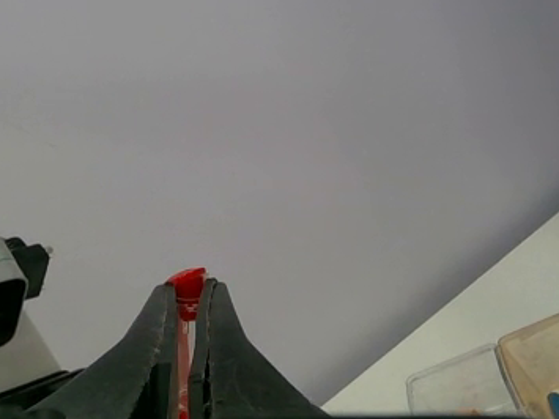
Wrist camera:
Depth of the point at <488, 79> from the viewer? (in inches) 25.7
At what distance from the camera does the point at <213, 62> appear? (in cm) 58.0
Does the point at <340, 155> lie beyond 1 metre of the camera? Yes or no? no
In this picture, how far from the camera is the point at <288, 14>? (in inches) 23.1
